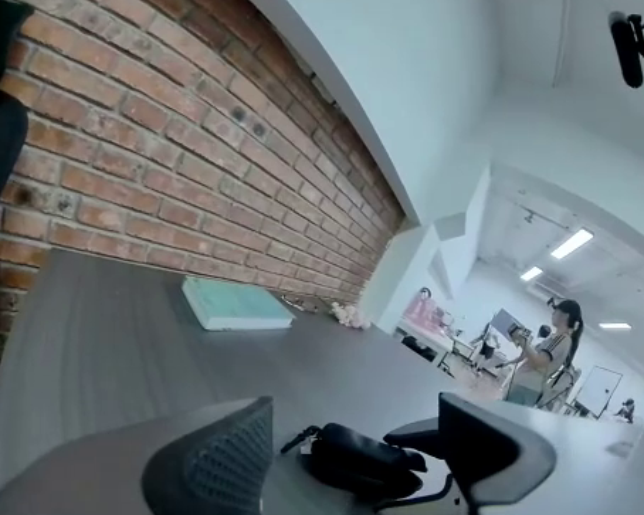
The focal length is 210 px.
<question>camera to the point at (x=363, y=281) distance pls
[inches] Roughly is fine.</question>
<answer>54 inches.</answer>
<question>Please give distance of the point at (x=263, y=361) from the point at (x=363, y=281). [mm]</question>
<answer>1053 millimeters.</answer>
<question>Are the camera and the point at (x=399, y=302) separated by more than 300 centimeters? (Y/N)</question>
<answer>N.</answer>
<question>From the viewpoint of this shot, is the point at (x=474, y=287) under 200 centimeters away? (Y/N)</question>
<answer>N.</answer>
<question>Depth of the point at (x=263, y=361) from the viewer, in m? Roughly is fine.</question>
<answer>0.38 meters.</answer>
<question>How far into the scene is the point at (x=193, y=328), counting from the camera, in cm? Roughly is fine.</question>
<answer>38 centimeters.</answer>
